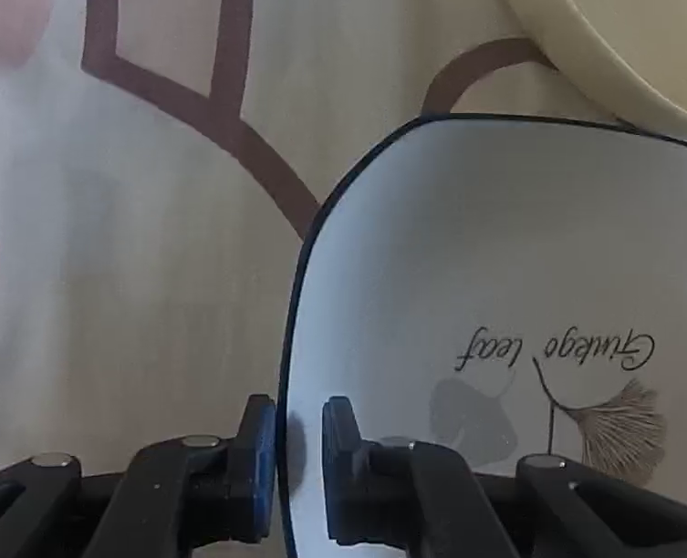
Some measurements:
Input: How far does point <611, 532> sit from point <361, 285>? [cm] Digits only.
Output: 11
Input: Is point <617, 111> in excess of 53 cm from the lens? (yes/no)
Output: no
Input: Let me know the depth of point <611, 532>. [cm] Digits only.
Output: 7
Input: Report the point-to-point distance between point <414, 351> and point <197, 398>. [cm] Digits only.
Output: 7
